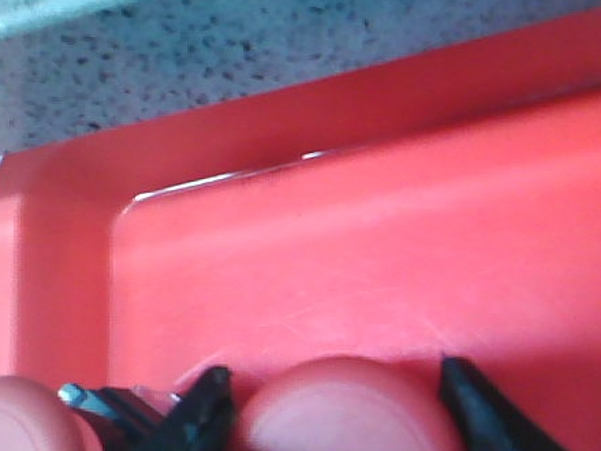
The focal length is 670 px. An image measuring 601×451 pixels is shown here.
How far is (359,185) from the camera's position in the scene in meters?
0.198

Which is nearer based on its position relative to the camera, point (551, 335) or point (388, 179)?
point (551, 335)

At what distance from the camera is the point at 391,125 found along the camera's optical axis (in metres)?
0.192

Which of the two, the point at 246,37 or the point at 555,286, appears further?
the point at 555,286

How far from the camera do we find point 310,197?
202 mm

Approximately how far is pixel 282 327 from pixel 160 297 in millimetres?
40

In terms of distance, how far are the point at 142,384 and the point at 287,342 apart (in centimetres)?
4.5

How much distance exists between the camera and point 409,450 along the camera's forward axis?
0.286 feet

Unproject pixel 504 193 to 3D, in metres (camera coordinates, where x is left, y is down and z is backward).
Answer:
(-0.057, -0.009, -0.185)

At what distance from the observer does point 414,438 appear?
88 millimetres

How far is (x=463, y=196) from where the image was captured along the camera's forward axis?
188 millimetres

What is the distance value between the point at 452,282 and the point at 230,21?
0.094 meters

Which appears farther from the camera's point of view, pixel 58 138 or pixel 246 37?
pixel 58 138

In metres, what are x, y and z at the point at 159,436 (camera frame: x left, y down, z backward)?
(0.019, 0.028, -0.090)

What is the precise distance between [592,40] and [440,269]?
0.227ft

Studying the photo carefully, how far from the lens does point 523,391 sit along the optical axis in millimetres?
168

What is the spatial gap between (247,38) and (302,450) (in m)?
0.081

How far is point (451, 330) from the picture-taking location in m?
0.179

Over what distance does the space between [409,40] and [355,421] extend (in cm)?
8.3

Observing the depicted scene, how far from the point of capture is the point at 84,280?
205 millimetres

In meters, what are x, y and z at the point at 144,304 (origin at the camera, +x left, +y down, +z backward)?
(0.048, 0.024, -0.208)

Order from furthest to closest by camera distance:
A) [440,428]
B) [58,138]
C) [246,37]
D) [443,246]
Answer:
[443,246] → [58,138] → [246,37] → [440,428]

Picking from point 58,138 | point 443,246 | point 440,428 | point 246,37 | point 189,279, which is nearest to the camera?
point 440,428
